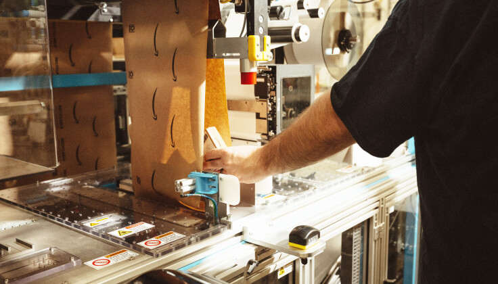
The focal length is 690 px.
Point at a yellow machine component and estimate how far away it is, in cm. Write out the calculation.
Location: (302, 246)
Endpoints: (289, 245), (317, 243)
Size in the image = sqrt((317 - 289)**2 + (245 - 243)**2) = 28 px
Real size ~ 7.1 cm
Distance from the camera = focal length * real size / size in the image = 690 * 7.1 / 28 = 175.0 cm
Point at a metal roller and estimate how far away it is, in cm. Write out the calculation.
Location: (289, 34)
Endpoints: (268, 34), (309, 32)
Size in the image = sqrt((309 - 268)**2 + (34 - 32)**2) = 41 px
Real size ~ 12.7 cm
Distance from the camera = focal length * real size / size in the image = 690 * 12.7 / 41 = 213.7 cm
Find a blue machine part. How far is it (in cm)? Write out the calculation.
Location: (205, 182)
Endpoints: (189, 174), (217, 189)
Size in the image = sqrt((217 - 189)**2 + (189 - 174)**2) = 32 px
Real size ~ 8.7 cm
Distance from the camera = focal length * real size / size in the image = 690 * 8.7 / 32 = 187.6 cm
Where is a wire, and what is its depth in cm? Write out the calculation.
Location: (209, 198)
Endpoints: (186, 194), (217, 209)
Size in the image = sqrt((217 - 186)**2 + (209 - 194)**2) = 34 px
Real size ~ 9.4 cm
Distance from the camera = focal length * real size / size in the image = 690 * 9.4 / 34 = 190.8 cm
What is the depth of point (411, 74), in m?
1.413
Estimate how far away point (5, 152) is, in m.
1.826
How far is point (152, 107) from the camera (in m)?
2.033
